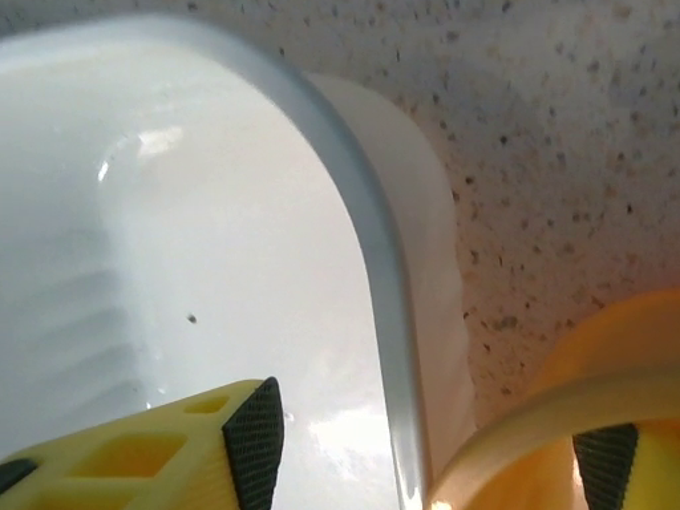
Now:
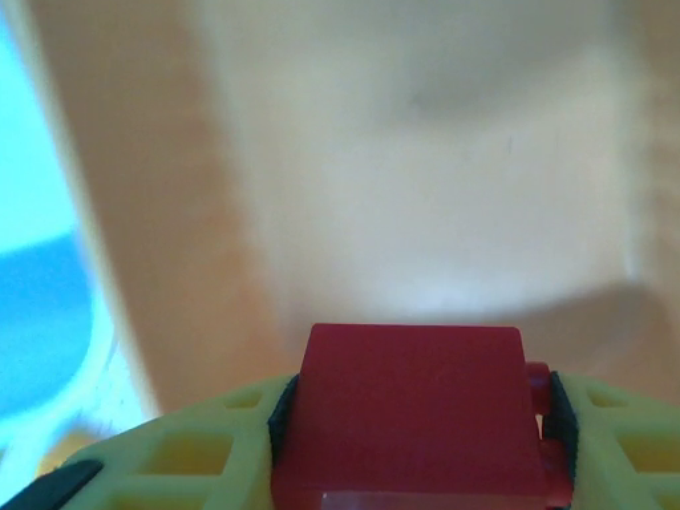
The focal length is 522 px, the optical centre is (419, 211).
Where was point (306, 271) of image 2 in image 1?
out of view
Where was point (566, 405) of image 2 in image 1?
on the gripper
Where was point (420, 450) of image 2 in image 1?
moved
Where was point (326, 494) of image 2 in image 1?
on the gripper
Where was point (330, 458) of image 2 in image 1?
on the gripper
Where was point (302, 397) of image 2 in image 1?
on the gripper
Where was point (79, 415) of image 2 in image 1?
out of view
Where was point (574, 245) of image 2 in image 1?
out of view
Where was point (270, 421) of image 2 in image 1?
on the gripper
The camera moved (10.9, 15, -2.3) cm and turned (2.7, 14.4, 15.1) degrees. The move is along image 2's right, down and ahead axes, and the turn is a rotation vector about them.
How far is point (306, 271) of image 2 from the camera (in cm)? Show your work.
In image 1: out of view, so can't triangulate
Depth: about 19.5 cm
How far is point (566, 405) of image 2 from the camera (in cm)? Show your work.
In image 1: it moves with the camera, so can't triangulate
Depth: about 7.7 cm
